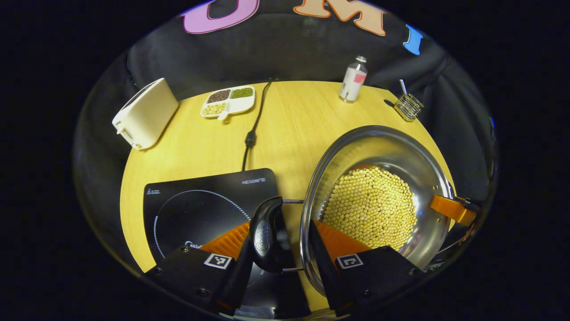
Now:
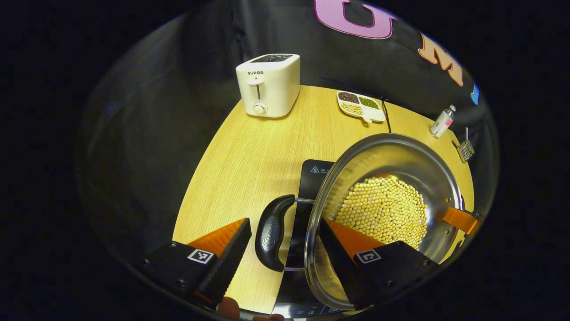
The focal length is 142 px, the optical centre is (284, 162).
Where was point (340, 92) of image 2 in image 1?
[213, 94]
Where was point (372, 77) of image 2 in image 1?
[246, 63]
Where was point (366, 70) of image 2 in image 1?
[235, 59]
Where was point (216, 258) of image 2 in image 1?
on the gripper
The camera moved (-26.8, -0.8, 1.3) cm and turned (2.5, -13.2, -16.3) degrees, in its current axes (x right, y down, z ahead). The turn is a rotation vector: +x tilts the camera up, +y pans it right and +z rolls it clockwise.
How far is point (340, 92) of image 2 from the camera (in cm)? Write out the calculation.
Same point in image 1: (213, 94)
Lens distortion: too large to triangulate
Depth by eye ~ 42.5 cm
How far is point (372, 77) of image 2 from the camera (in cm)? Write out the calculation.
Same point in image 1: (246, 63)
Lens distortion: too large to triangulate
Depth by eye ~ 36.7 cm
